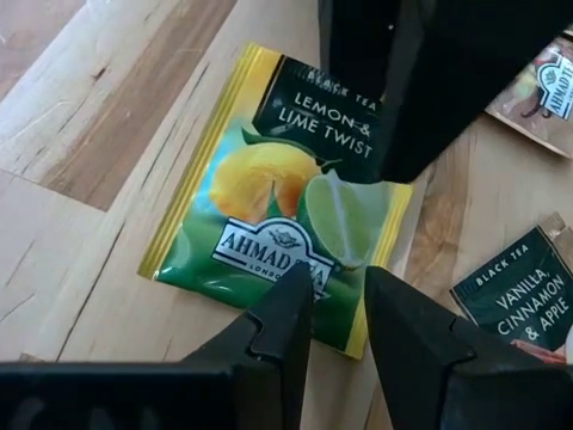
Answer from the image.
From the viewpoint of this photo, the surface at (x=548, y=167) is 14cm away.
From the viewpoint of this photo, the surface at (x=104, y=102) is 12cm away.
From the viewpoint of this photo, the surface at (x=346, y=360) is 11cm away.
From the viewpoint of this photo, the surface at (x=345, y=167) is 12cm away.
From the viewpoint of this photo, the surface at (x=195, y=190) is 11cm away.
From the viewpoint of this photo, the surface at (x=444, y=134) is 7cm away.
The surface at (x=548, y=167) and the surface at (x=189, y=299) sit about 13cm from each other.
